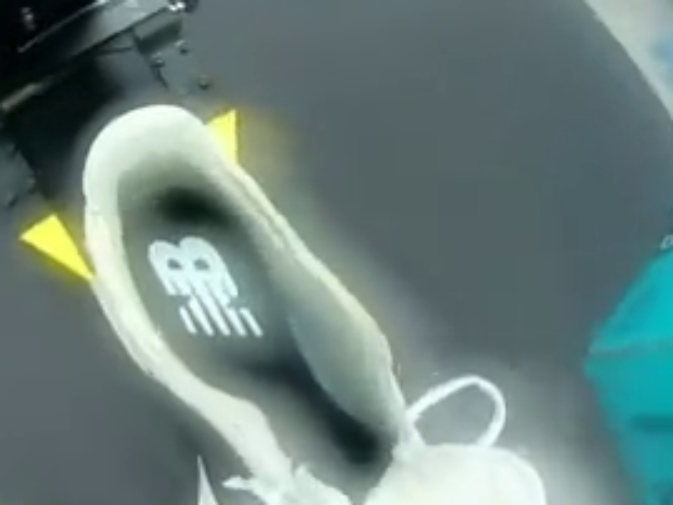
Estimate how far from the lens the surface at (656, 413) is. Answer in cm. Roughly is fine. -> about 29cm
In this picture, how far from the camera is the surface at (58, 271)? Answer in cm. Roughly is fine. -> about 25cm
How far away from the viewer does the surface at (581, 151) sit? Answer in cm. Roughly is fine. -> about 39cm
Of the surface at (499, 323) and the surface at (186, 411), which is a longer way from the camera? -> the surface at (499, 323)
